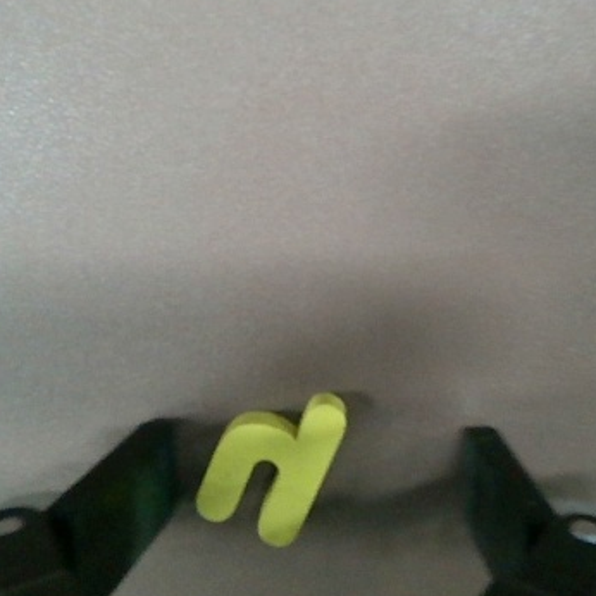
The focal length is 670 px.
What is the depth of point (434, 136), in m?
0.136
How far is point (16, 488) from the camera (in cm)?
14.5
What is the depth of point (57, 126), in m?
0.137
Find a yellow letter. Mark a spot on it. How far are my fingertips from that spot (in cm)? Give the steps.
Where the fingertips would meet: at (320, 464), depth: about 16.4 cm
Yellow letter: at (300, 453), depth: about 13.6 cm
Ahead = object depth - fingertip depth = 13.6 - 16.4 = -2.8 cm
Right of the fingertips: about -0.2 cm
Down from the fingertips: about -1.3 cm
Straight-line distance = sqrt(ahead^2 + right^2 + down^2) = sqrt((-2.8)^2 + (-0.2)^2 + (-1.3)^2) = 3.1 cm
